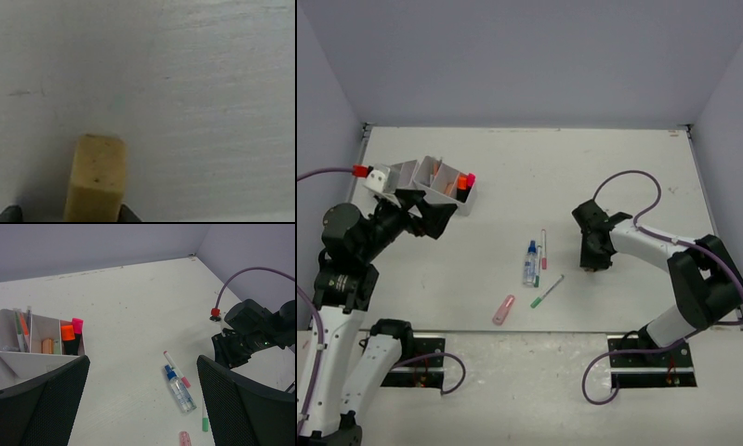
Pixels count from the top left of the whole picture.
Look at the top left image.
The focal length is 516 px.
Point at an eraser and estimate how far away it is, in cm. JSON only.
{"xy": [94, 195], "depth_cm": 11.9}
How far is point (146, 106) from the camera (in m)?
0.13
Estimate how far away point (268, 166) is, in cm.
14.0
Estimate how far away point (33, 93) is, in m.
0.13
